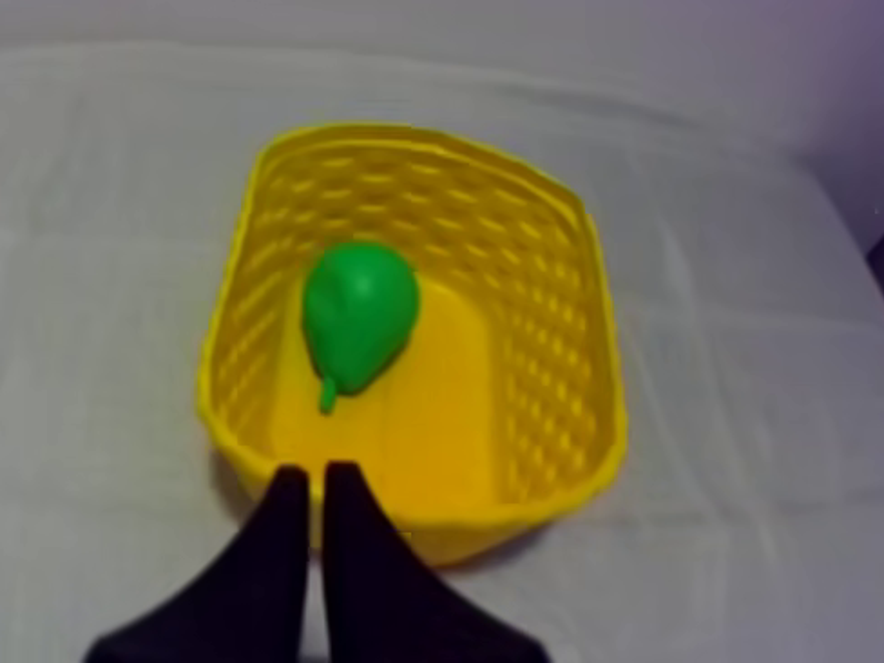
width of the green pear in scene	6 centimetres
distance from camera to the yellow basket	36 centimetres
